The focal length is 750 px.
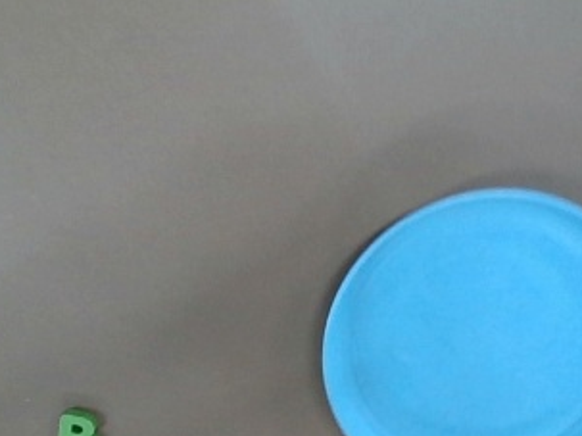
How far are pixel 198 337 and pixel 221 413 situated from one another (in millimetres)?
54

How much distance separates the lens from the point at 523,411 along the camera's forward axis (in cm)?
45.0

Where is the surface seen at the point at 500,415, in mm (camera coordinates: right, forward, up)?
(133, 452, -125)

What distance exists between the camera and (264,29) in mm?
418

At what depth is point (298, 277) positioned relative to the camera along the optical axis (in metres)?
0.447

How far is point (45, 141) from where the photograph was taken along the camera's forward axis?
44.0cm

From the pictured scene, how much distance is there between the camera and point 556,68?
41.1 centimetres

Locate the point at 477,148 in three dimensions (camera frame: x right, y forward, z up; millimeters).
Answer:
(106, 423, 39)

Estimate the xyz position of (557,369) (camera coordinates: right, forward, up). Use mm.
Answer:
(166, 443, -94)

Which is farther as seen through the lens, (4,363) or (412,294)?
(4,363)

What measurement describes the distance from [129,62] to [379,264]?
17.8 cm

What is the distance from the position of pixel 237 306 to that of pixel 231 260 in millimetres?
29

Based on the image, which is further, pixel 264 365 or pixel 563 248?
pixel 264 365

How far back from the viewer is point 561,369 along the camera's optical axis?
1.453 feet

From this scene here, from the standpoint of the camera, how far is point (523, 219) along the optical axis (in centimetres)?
42.1

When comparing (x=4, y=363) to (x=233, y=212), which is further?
(x=4, y=363)

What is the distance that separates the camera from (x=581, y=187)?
0.424 metres

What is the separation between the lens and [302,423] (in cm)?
46.8

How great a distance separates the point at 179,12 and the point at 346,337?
7.99 inches

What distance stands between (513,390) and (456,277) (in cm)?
8.4

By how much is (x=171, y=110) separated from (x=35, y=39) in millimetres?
81
